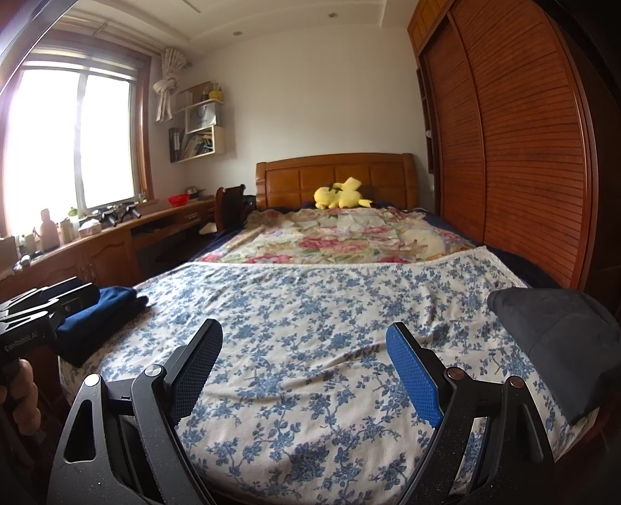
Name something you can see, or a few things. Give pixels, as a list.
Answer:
- dark grey garment [559,349]

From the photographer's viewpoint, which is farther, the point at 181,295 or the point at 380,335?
the point at 181,295

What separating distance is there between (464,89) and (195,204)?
85.71 inches

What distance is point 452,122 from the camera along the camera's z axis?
1.138 m

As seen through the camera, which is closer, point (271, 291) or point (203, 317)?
point (203, 317)

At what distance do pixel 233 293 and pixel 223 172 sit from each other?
1852mm

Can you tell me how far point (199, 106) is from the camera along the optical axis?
72.13 inches

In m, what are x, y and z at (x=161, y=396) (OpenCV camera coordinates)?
(-0.050, 0.049, 0.062)

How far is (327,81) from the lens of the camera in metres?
1.778

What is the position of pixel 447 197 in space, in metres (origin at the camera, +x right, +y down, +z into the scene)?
(1.013, -0.427, 1.432)

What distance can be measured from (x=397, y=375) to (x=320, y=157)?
1961 millimetres

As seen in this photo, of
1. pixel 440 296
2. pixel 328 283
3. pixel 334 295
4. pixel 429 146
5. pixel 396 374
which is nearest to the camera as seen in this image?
pixel 396 374

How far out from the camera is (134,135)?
154.5cm

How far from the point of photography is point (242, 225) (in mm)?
1728

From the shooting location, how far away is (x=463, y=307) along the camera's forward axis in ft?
1.685

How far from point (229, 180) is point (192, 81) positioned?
1.315 meters

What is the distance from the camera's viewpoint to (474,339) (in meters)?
0.395

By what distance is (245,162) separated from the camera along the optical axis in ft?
7.065
